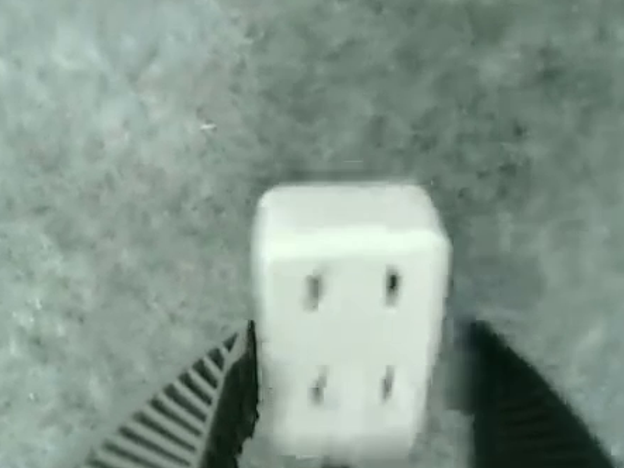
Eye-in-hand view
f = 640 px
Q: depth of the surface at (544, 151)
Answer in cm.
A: 10.7 cm
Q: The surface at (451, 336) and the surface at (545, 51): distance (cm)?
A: 5.8 cm
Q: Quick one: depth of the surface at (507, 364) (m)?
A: 0.112 m
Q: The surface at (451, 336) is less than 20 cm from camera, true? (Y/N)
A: Y
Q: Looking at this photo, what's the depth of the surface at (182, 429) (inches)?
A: 3.7 in
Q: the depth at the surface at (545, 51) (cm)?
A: 10.0 cm
